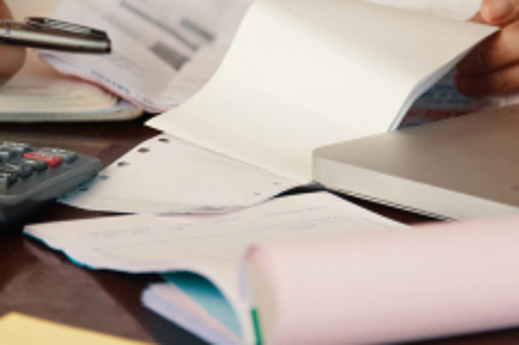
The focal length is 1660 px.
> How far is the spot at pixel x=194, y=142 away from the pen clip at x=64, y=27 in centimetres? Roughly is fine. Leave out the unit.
13
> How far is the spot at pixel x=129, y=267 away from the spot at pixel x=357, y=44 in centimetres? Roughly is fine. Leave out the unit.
27
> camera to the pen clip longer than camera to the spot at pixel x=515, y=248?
Yes
